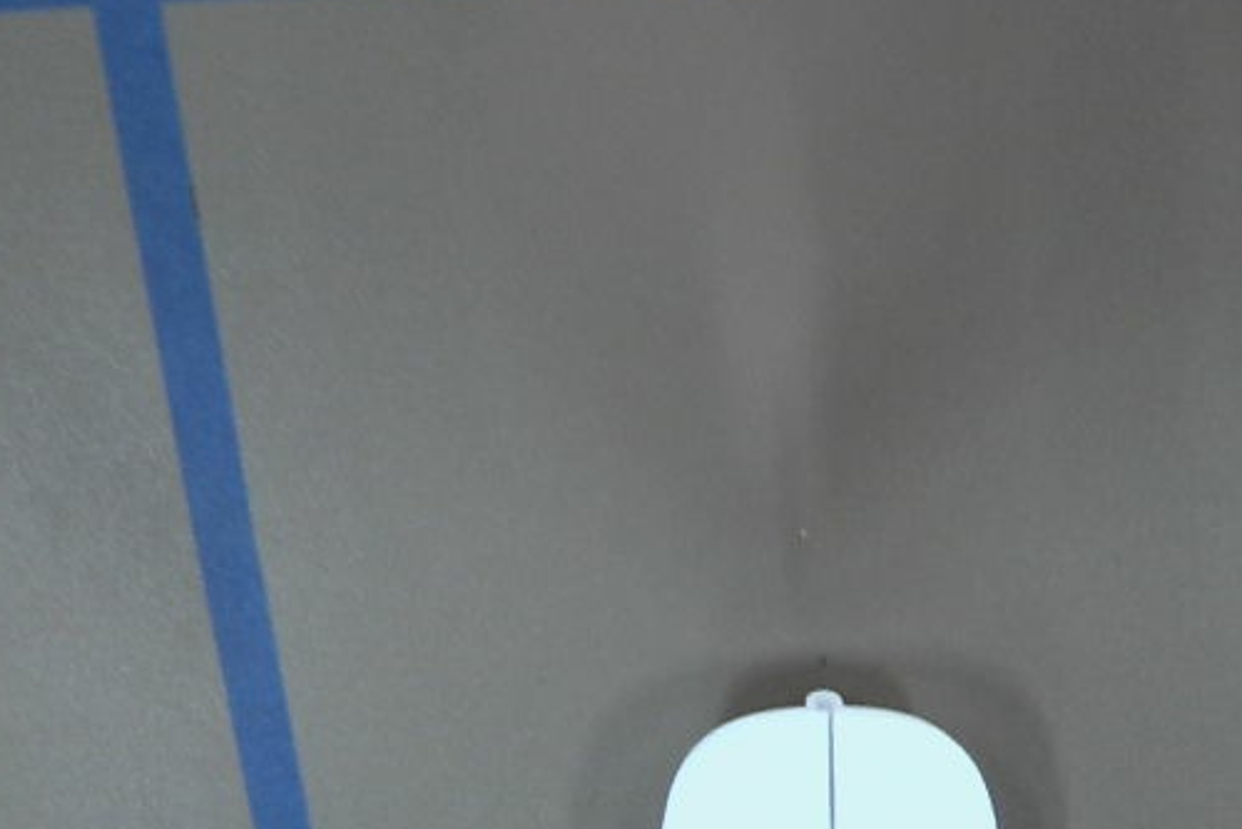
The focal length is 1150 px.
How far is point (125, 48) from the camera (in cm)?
17.3
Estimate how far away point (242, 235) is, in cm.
18.1
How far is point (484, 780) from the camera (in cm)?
20.7
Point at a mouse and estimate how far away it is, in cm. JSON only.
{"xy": [825, 812], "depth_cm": 17.1}
